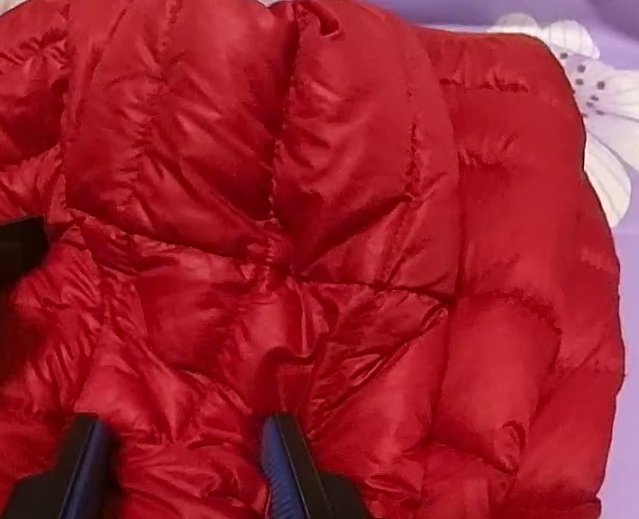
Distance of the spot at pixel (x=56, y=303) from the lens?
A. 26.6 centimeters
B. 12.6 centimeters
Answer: B
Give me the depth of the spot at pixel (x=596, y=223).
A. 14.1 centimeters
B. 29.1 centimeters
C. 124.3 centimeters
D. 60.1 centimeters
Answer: A
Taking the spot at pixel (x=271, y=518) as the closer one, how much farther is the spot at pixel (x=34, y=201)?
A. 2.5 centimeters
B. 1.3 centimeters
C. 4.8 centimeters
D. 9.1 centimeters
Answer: C
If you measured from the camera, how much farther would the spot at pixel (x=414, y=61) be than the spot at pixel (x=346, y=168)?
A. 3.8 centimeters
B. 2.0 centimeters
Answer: B
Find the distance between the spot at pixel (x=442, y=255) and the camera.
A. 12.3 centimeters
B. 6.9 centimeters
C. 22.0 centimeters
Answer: A
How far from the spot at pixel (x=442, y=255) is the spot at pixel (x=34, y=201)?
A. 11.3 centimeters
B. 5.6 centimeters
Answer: A
